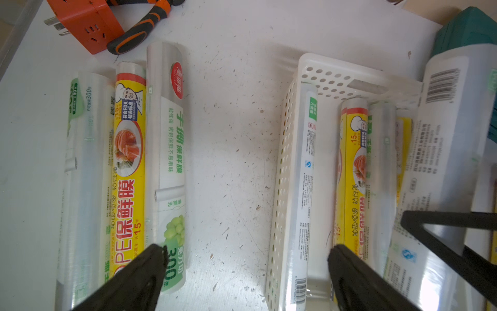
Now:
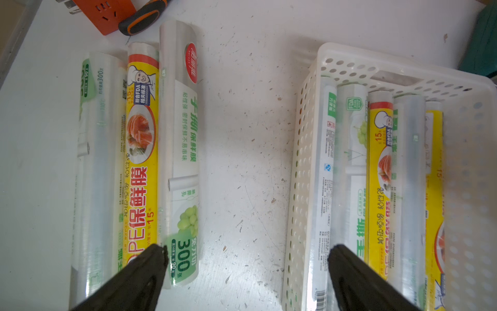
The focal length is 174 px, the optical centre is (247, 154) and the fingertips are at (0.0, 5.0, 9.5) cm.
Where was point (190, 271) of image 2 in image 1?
[177, 279]
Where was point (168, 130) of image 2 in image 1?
[154, 144]
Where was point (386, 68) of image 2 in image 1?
[360, 77]
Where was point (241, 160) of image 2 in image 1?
[226, 170]
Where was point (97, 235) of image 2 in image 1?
[84, 247]
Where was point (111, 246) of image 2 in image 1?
[98, 258]
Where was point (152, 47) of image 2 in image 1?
[140, 66]
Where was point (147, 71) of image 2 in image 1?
[134, 88]
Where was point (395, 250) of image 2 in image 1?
[369, 243]
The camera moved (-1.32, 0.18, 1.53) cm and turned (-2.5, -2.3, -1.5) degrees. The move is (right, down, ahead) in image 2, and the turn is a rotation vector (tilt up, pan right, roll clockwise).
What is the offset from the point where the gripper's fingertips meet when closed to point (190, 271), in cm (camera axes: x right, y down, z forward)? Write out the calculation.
Same point in image 1: (177, 279)
Lens distortion: small
Corrected for the turn = (177, 279) rotated by (2.5, 2.3, 1.5) degrees = (184, 264)
Parallax in y = 264 - 271 = -7 px, too small to triangulate
Estimated depth ≈ 19.8 cm
Right of the camera ≈ -6.5 cm
Down from the camera ≈ 12.5 cm
From the fingertips = (right, down, depth) - fingertips = (-6.5, 12.5, 19.8) - (0.0, 5.0, 9.5) = (-6.5, 7.5, 10.3) cm
Between the fingers? no
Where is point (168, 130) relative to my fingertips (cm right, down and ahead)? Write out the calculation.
Same point in image 1: (154, 144)
Lens distortion: small
Corrected for the turn = (154, 144) rotated by (2.5, 2.3, 1.5) degrees = (163, 134)
Parallax in x = 163 - 168 = -5 px, too small to triangulate
Estimated depth ≈ 20.7 cm
Right of the camera ≈ -9.5 cm
Down from the camera ≈ -2.7 cm
From the fingertips = (right, down, depth) - fingertips = (-9.5, -2.7, 20.7) - (0.0, 5.0, 9.5) = (-9.5, -7.7, 11.2) cm
Between the fingers? no
